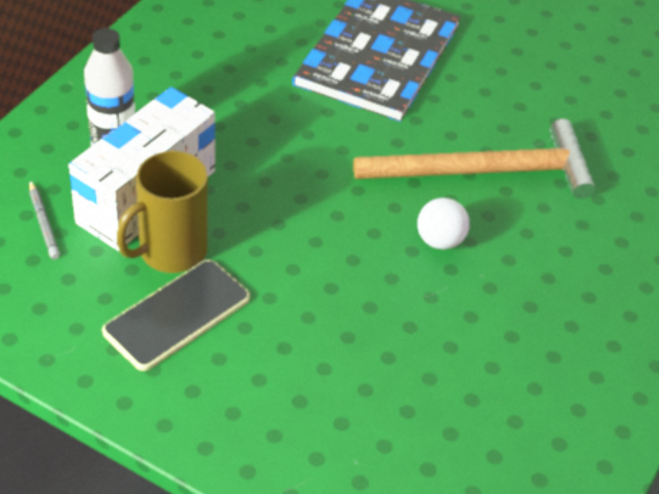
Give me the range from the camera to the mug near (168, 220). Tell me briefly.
Close to 1.36m.
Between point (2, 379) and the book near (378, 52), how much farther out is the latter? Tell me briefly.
Around 0.36m deeper.
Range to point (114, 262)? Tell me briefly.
It's about 1.43m away.
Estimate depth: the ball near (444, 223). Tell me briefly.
I'd say 1.43m.
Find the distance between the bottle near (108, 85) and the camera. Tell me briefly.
It's 1.45m away.
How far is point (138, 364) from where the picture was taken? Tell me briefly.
I'd say 1.33m.
